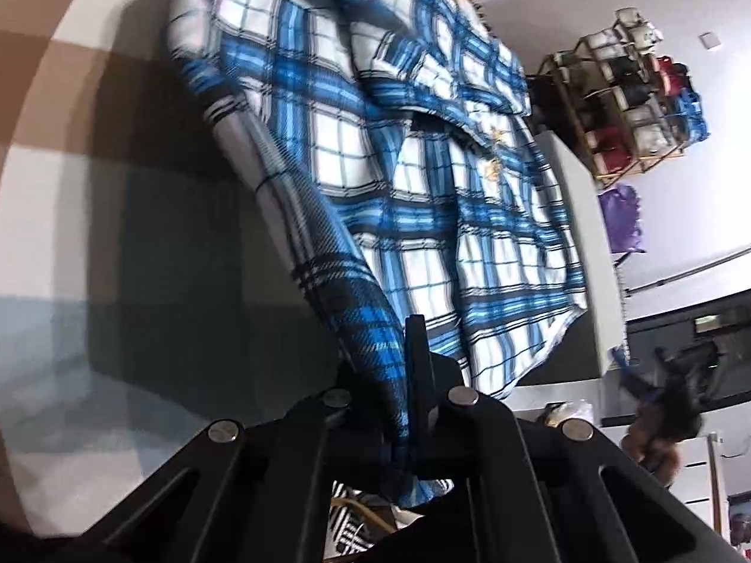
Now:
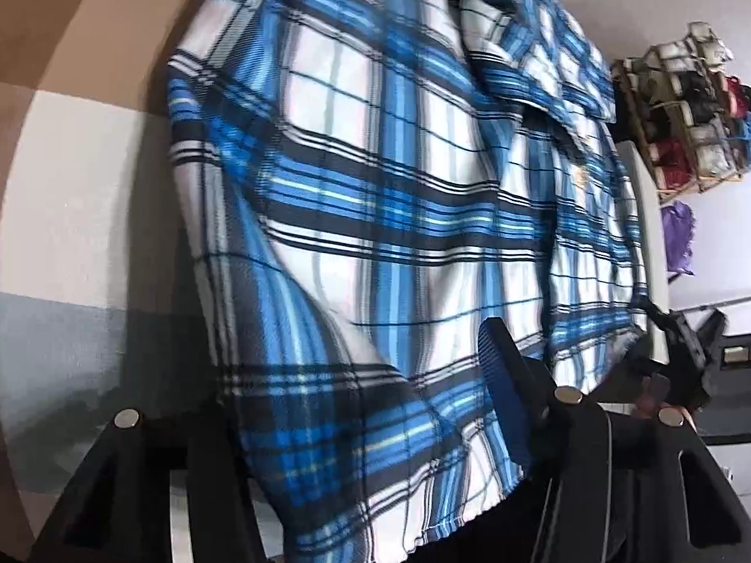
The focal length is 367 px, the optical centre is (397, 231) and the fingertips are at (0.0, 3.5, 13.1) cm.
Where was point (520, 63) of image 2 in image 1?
[410, 74]
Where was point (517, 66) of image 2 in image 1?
[405, 77]
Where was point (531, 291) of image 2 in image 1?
[437, 277]
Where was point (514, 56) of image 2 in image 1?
[402, 69]
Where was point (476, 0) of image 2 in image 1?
[363, 24]
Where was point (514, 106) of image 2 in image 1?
[404, 113]
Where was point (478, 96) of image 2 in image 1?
[368, 109]
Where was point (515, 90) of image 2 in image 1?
[402, 99]
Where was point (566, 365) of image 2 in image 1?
[489, 343]
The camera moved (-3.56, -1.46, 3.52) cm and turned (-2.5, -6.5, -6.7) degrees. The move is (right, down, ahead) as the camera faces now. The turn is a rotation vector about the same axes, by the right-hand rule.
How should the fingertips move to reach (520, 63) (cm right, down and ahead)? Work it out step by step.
In image 1: (410, 74)
Lens distortion: too large to triangulate
Estimated depth ≈ 25.3 cm
Right of the camera ≈ 9.6 cm
Down from the camera ≈ -13.1 cm
From the fingertips = (right, down, depth) - fingertips = (9.6, -13.1, 25.3) - (0.0, 3.5, 13.1) = (9.6, -16.6, 12.2) cm
Would closing now pinch that exact spot? no
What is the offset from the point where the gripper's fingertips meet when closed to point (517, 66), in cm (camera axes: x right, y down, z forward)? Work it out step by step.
In image 1: (405, 77)
Lens distortion: too large to triangulate
Estimated depth ≈ 25.1 cm
Right of the camera ≈ 9.2 cm
Down from the camera ≈ -12.7 cm
From the fingertips = (right, down, depth) - fingertips = (9.2, -12.7, 25.1) - (0.0, 3.5, 13.1) = (9.2, -16.2, 12.0) cm
Would closing now pinch that exact spot? no
